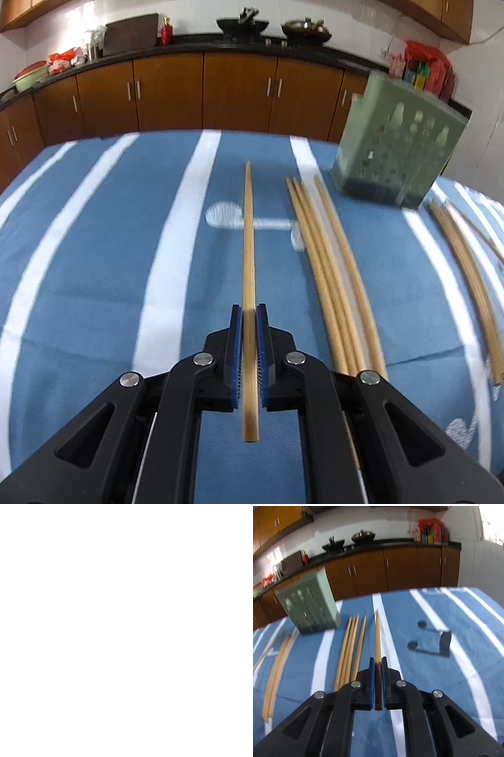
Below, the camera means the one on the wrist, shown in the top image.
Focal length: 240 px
The extra depth of point (416, 126) over point (368, 424) is 12.8 cm.
Between the chopstick at (249, 248) and point (343, 383), the nearer to the camera turns out to be point (343, 383).
Between point (301, 105) and point (106, 170), the greater distance from the camera belongs to point (301, 105).
The distance from the camera to point (75, 394) is 9.6 cm.
Measured point to point, point (350, 233) and the chopstick at (249, 248) are 11.3 cm apart.
The z-distance from the camera to point (350, 233) is 21.3 cm.
The vector from point (301, 105) to point (416, 126) has a length of 120.2 cm.
